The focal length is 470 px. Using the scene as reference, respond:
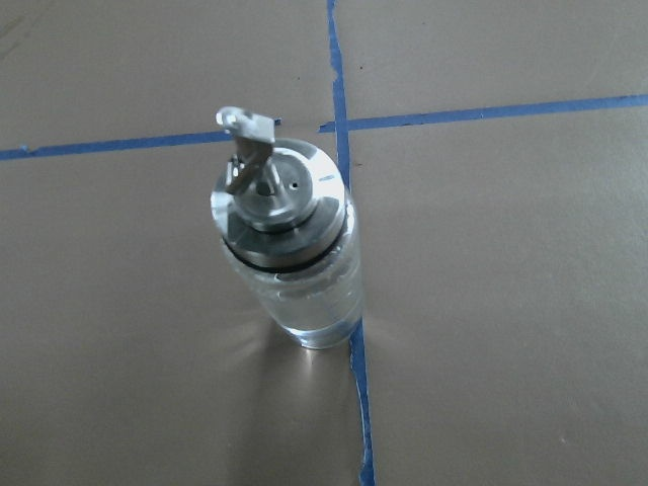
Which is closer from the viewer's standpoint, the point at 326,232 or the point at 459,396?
the point at 326,232

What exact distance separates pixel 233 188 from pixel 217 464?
0.695ft

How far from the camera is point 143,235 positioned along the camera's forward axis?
1.182 ft

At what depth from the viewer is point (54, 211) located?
14.68 inches

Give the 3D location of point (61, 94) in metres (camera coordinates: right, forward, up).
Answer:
(-0.235, 0.416, 0.131)

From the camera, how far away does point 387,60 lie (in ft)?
1.338

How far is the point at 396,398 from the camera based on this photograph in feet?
1.003

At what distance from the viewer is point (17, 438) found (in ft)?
1.018

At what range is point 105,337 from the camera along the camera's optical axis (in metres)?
0.332

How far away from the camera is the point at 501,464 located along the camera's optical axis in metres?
0.288

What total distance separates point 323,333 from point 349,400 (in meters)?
0.061

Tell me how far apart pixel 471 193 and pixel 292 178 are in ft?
0.726

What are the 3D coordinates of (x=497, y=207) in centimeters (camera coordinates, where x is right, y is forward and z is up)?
(12.9, 35.1, 2.6)

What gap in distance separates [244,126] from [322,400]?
220 millimetres

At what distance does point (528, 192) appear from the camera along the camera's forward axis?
0.354 metres

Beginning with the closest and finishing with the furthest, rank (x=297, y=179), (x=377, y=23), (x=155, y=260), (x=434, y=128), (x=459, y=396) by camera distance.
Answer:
(x=297, y=179), (x=459, y=396), (x=155, y=260), (x=434, y=128), (x=377, y=23)

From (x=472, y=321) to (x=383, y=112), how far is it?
18.3 cm

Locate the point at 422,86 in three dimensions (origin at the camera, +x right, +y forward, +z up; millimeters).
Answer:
(82, 396, 131)

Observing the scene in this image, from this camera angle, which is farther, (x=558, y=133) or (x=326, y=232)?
(x=558, y=133)

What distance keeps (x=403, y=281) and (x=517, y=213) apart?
0.102 metres

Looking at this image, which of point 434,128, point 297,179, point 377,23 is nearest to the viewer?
point 297,179

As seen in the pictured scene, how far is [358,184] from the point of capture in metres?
0.365
